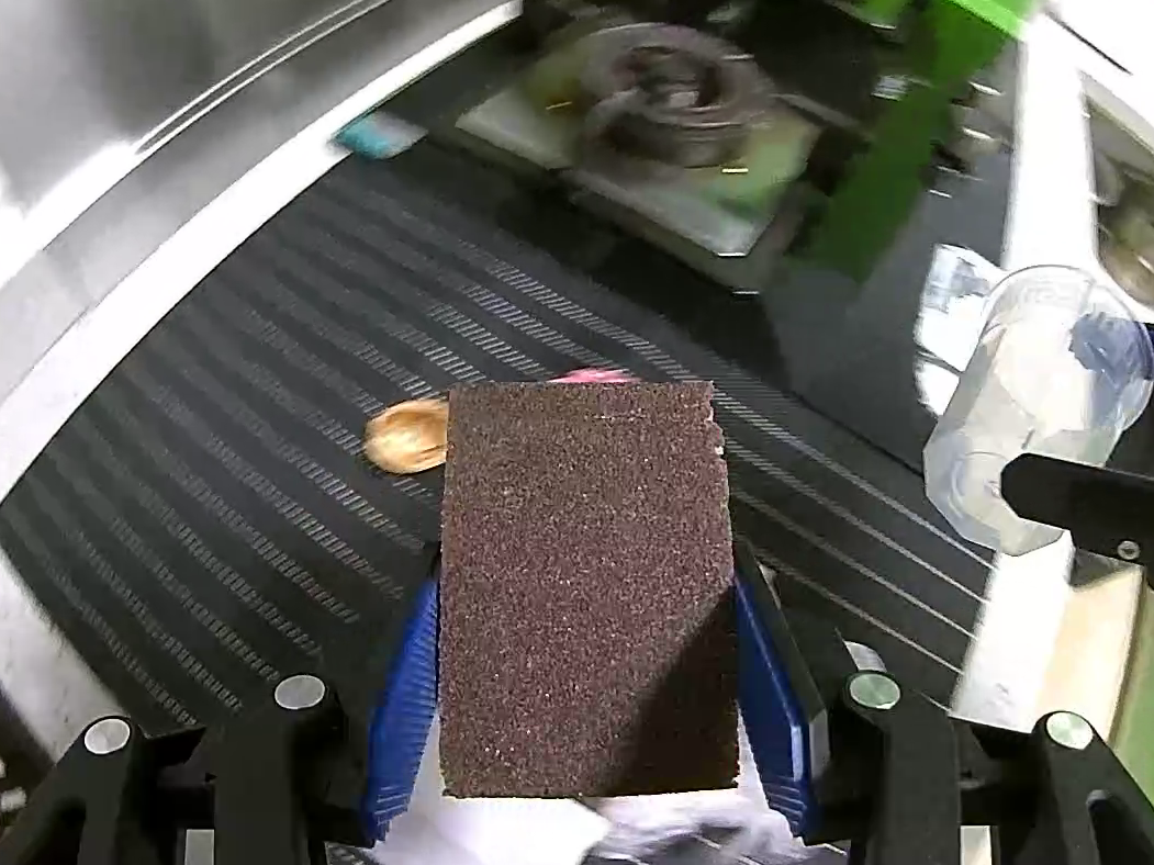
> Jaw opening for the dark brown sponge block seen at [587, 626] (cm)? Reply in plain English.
Measured across, the dark brown sponge block seen at [587, 626] comes to 4.5 centimetres.
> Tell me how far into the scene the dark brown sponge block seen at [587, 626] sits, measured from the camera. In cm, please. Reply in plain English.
The distance between the lens and the dark brown sponge block seen at [587, 626] is 10.1 centimetres.
